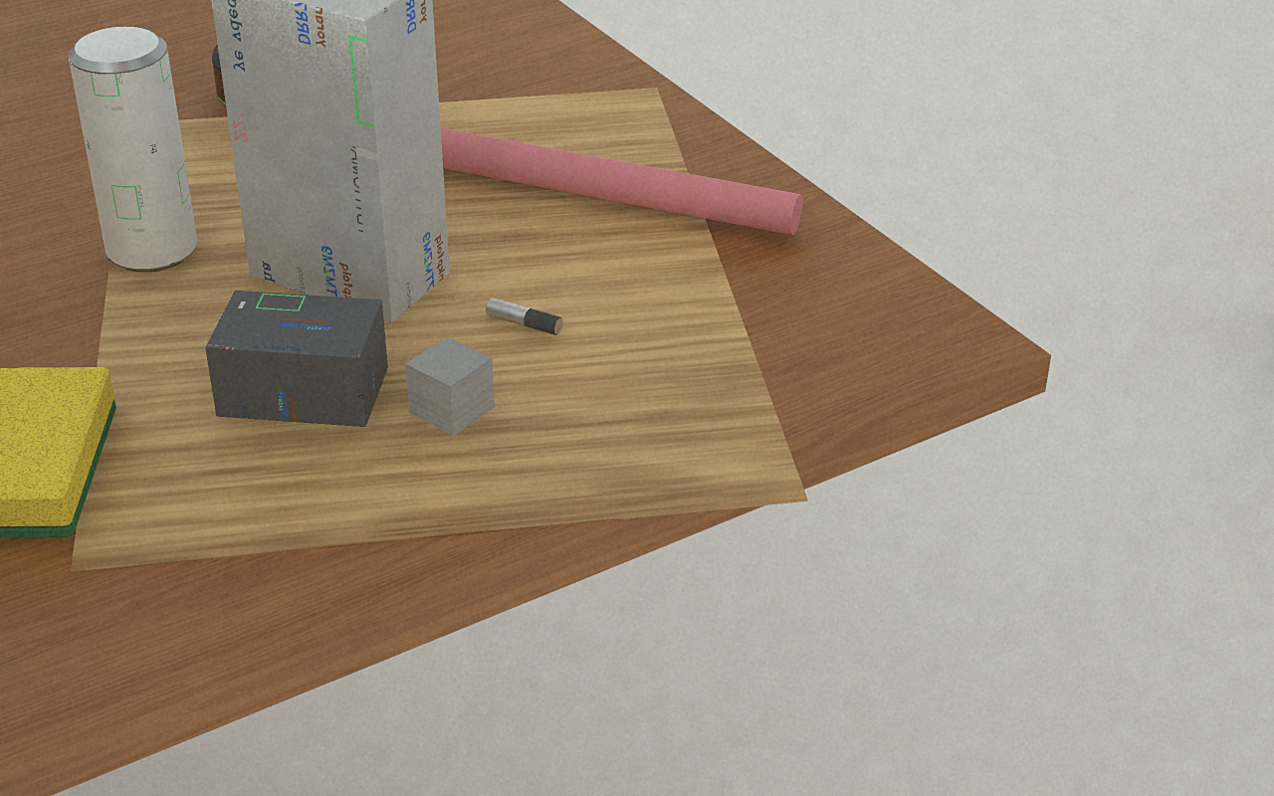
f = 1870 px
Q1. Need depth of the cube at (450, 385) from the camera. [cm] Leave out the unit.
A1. 94.5

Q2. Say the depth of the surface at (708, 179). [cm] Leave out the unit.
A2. 112.7

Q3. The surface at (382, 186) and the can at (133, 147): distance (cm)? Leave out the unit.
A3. 15.1

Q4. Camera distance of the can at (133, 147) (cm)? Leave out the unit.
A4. 103.5

